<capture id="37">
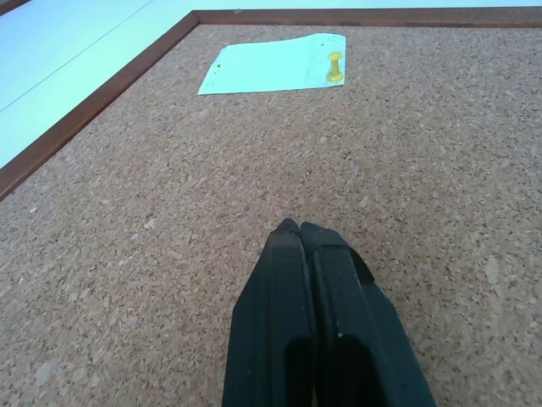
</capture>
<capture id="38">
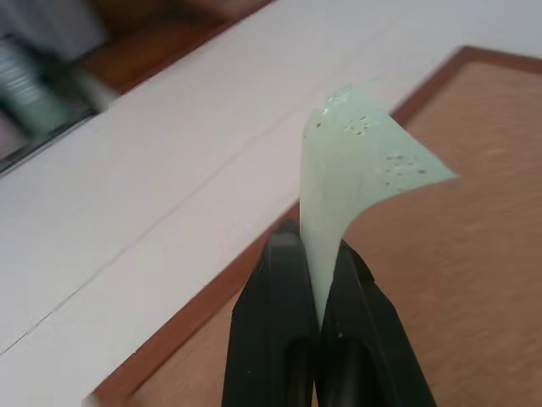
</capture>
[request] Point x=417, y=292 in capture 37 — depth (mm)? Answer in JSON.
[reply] {"answer_mm": 91}
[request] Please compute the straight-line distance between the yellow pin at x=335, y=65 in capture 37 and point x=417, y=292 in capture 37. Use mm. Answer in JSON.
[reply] {"answer_mm": 123}
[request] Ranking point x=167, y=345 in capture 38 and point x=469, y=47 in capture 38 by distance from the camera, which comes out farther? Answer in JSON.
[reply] {"answer": "point x=469, y=47 in capture 38"}
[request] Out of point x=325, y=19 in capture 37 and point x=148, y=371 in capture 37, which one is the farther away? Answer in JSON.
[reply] {"answer": "point x=325, y=19 in capture 37"}
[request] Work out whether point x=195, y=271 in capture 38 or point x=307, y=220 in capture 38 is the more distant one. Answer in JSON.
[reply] {"answer": "point x=195, y=271 in capture 38"}
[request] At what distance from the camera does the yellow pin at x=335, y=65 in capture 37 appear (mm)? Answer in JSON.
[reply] {"answer_mm": 169}
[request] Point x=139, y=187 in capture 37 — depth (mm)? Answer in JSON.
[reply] {"answer_mm": 137}
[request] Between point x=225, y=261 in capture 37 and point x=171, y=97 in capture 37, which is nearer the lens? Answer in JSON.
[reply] {"answer": "point x=225, y=261 in capture 37"}
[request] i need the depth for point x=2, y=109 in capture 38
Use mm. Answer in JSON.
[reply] {"answer_mm": 357}
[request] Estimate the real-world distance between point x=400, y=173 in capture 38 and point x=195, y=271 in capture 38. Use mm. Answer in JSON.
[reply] {"answer_mm": 189}
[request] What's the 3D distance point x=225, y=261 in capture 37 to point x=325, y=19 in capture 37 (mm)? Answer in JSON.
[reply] {"answer_mm": 170}
